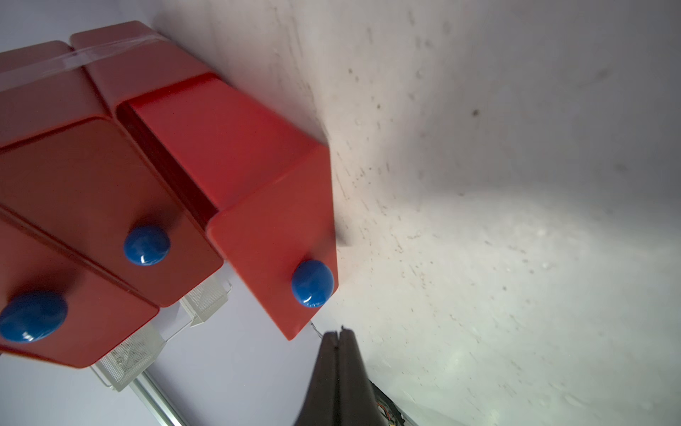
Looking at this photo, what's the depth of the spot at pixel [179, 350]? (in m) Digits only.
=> 0.627
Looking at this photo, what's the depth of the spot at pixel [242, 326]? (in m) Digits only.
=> 0.695
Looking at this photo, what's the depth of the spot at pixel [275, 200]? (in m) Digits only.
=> 0.117
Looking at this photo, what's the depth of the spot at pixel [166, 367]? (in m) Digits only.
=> 0.612
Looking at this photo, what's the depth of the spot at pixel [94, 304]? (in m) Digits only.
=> 0.198
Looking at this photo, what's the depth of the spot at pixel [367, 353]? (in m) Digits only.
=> 0.338
